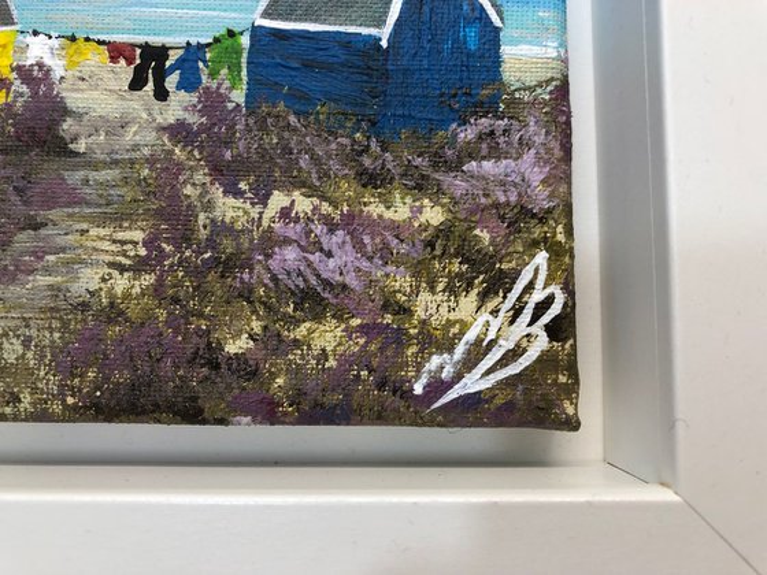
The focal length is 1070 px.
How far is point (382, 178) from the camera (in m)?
0.18
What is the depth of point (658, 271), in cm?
17.1
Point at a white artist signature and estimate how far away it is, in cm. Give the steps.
Position in the image: (503, 341)
Endpoints: (429, 408), (558, 286)
Size in pixels = sqrt((558 - 429)^2 + (408 - 286)^2) = 178 px
Actual size ≈ 2.9 cm
Distance from the camera = focal length * actual size / size in pixels = 1070 * 2.9 / 178 = 17.4 cm
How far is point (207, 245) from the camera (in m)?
0.18
